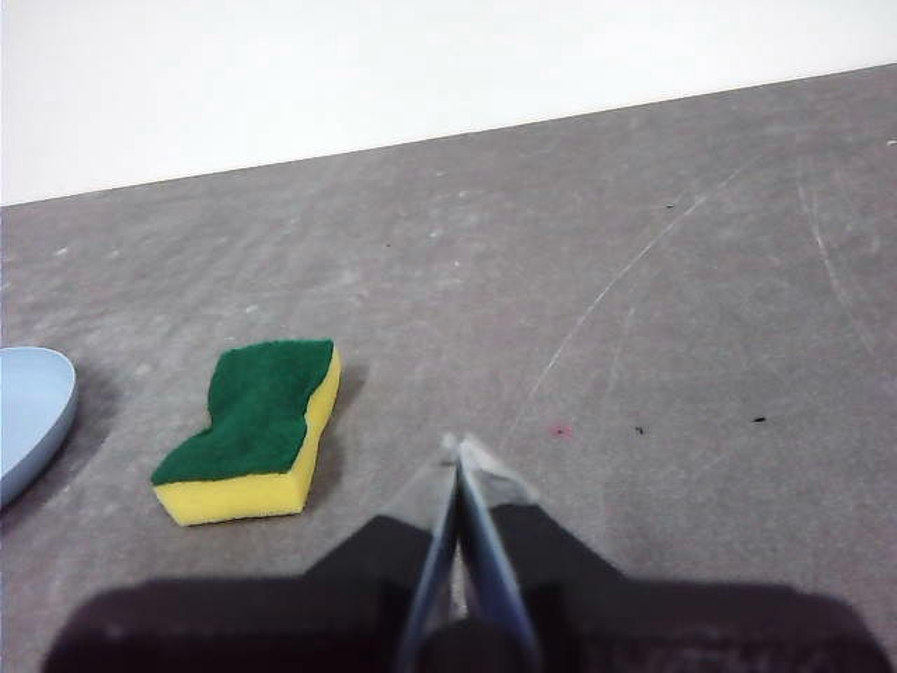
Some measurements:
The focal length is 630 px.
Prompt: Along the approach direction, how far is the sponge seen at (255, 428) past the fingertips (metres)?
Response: 0.148 metres

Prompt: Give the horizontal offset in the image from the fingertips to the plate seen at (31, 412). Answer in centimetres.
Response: 26.1 centimetres to the left

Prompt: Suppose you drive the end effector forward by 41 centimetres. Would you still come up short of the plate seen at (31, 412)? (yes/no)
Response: No

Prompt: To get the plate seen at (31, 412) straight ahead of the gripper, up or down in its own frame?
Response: Down

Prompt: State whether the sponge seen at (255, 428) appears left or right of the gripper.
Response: Left

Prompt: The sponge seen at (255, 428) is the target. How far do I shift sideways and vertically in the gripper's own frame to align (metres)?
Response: 0.096 metres to the left, 0.077 metres down

